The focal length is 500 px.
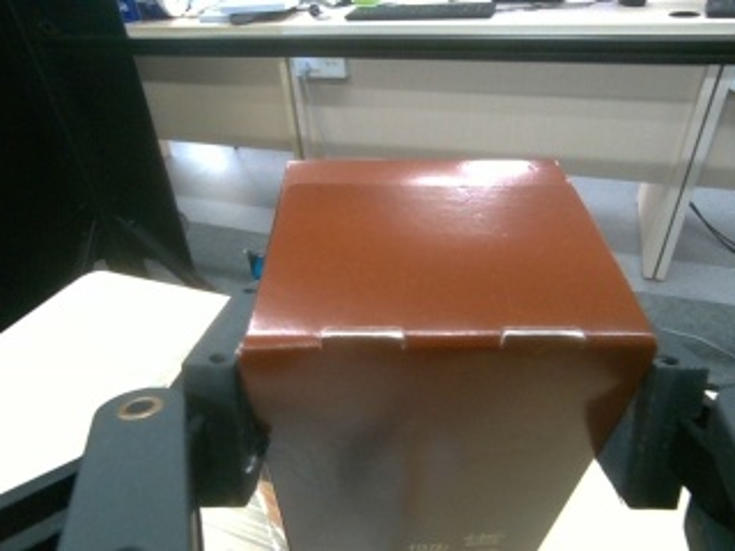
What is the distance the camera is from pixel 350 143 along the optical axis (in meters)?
1.624

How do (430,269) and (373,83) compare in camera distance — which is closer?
(430,269)

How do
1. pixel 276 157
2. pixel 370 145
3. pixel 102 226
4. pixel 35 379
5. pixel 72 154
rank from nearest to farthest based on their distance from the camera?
pixel 35 379 → pixel 72 154 → pixel 102 226 → pixel 370 145 → pixel 276 157

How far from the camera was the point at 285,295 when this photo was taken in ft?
0.236

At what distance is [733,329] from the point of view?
136.8 cm

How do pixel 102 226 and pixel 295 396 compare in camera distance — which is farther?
pixel 102 226

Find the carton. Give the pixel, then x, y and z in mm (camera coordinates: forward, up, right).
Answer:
(449, 334), at (66, -8, 11)

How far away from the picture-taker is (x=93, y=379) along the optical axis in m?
0.490

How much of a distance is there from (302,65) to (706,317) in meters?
1.392

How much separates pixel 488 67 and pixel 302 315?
1454 mm

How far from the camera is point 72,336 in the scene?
54.3 cm

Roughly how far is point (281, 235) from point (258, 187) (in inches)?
87.22

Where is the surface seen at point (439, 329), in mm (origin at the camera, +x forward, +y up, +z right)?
(66, -7, 10)

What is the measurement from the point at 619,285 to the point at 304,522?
73 millimetres

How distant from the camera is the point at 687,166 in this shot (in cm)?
133.1

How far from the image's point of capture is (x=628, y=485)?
0.251 ft

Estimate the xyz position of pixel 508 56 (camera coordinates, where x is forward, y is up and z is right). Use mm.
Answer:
(893, 394, 254)

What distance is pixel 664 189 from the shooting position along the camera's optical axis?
1.416 metres
